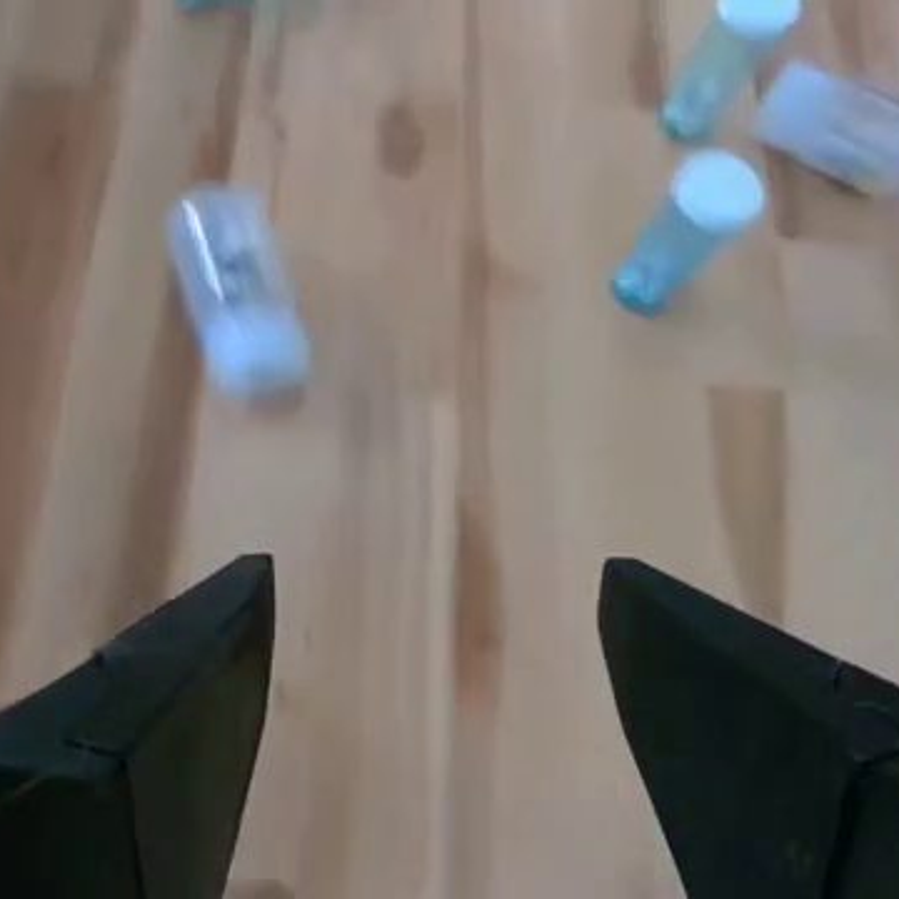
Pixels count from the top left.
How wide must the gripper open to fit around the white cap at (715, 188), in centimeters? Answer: The true width of the white cap at (715, 188) is 2.9 cm.
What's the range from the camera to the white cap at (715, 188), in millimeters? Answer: Relative to the camera, the white cap at (715, 188) sits at a depth of 255 mm.
